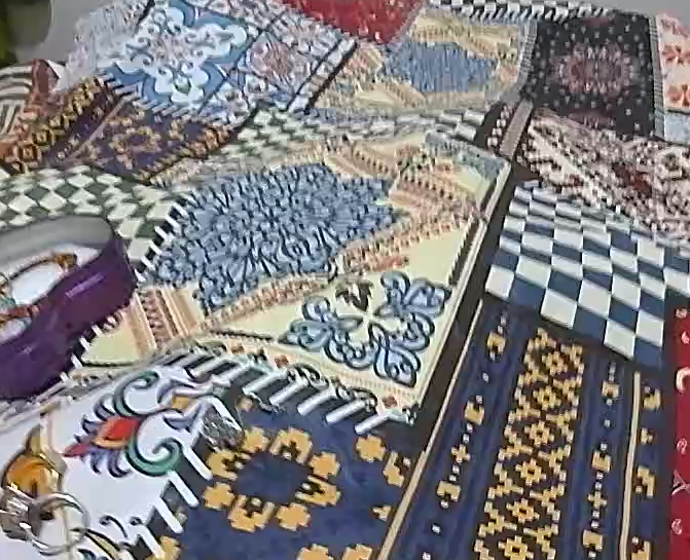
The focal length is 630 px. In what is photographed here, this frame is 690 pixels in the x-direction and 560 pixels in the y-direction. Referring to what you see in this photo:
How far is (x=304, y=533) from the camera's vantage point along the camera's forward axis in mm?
167

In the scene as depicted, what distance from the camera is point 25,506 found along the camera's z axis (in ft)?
0.583

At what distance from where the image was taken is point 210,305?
29.5 centimetres

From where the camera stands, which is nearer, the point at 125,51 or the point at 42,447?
the point at 42,447

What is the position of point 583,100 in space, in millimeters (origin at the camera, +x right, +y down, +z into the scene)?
(235, -189, 590)

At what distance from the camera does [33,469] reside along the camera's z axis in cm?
19.0

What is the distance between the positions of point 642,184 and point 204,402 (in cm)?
37.0

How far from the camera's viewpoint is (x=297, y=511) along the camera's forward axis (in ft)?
0.570

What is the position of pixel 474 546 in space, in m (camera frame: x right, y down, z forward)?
(0.038, 0.075, 0.168)

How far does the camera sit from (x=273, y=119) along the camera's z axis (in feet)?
1.784

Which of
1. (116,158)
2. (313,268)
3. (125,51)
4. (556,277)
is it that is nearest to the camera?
(556,277)

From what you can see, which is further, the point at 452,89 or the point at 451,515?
the point at 452,89

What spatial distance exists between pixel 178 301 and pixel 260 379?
0.104 m

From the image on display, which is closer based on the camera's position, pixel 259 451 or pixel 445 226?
pixel 259 451

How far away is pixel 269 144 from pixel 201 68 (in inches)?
5.34

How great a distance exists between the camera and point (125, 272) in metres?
0.306

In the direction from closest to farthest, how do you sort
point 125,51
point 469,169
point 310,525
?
1. point 310,525
2. point 469,169
3. point 125,51

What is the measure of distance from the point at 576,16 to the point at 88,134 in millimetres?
554

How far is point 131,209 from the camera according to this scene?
0.368m

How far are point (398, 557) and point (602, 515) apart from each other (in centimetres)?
7.4

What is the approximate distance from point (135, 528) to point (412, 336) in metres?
0.120

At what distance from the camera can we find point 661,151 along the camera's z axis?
51.3 cm

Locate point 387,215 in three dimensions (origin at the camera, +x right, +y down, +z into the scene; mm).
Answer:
(21, -33, 323)
